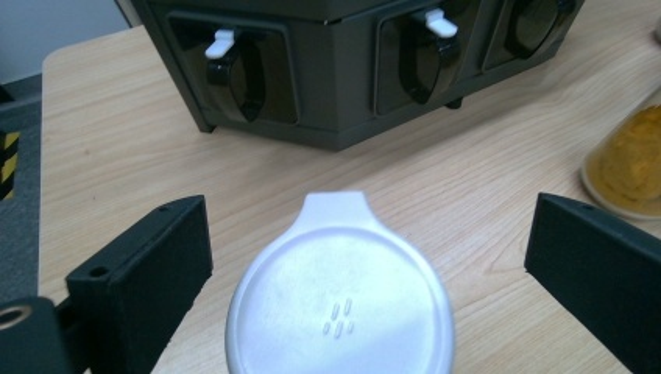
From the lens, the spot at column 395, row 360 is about 7.6 cm away.
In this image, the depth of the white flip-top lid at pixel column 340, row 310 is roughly 8.4 cm.
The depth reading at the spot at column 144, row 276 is 6.3 cm.
